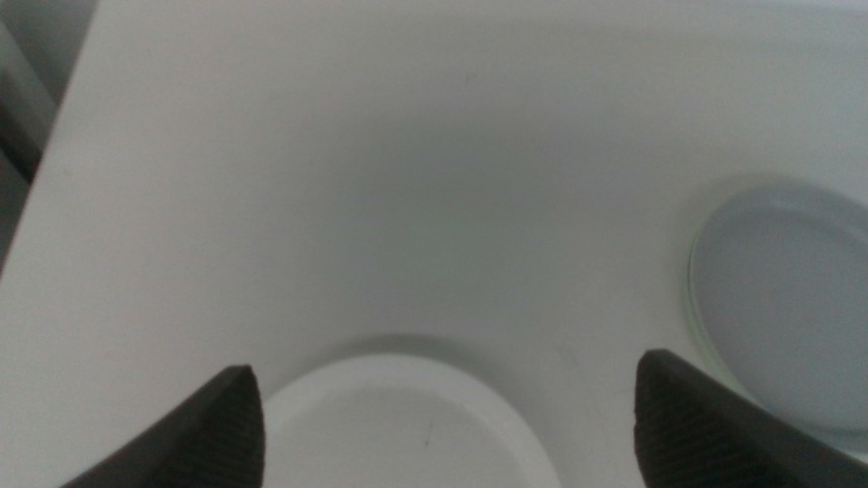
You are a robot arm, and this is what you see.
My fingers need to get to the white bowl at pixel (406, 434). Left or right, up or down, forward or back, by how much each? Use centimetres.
1.9 cm to the left, 15.4 cm down, 18.7 cm forward.
